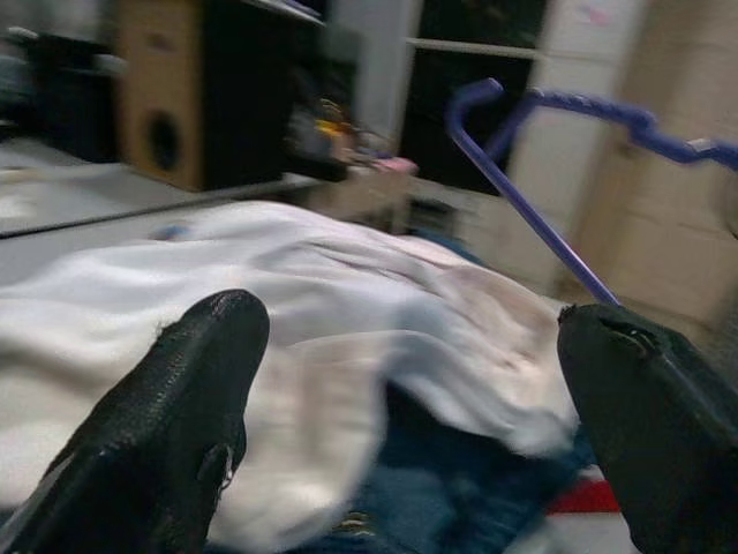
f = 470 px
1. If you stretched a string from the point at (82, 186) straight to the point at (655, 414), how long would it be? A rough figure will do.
95 cm.
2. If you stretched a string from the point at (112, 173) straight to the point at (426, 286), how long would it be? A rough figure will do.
84 cm.
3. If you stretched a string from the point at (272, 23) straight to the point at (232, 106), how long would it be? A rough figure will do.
18 cm.
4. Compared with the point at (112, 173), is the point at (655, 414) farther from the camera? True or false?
False.
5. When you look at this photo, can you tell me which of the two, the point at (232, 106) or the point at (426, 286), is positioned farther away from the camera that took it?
The point at (232, 106).
